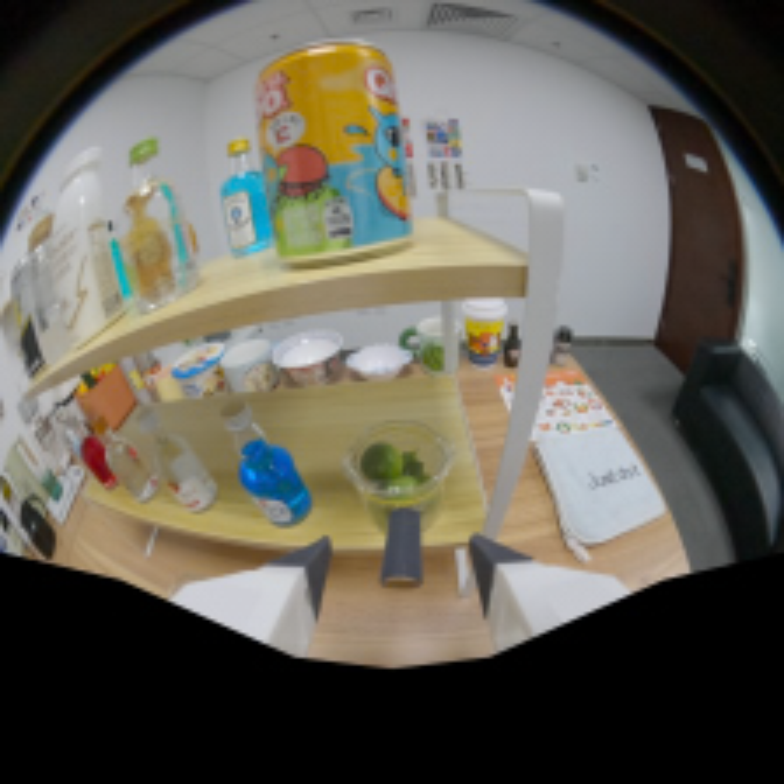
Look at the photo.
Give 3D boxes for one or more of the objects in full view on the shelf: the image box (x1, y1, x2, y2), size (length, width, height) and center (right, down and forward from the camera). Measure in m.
clear glass bottle: [220, 402, 312, 528]; [0.036, 0.025, 0.099]; [-0.078, 0.055, 0.181] m

